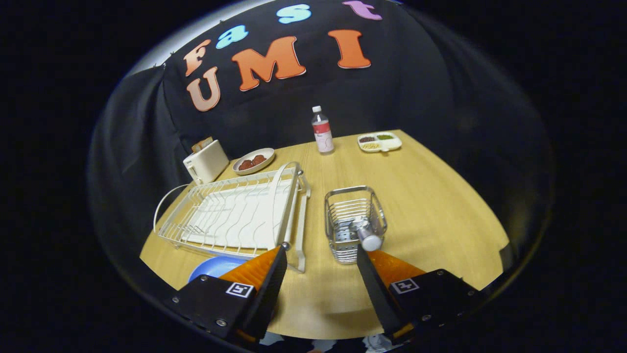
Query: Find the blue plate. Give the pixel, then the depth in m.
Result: [213, 267], 0.222 m
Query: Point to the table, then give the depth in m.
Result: [441, 215], 0.237 m
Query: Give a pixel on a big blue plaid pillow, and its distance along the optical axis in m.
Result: The camera can't see the big blue plaid pillow from here.
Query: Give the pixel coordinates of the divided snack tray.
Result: [379, 141]
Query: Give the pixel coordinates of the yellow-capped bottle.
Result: I can't find the yellow-capped bottle in this picture.
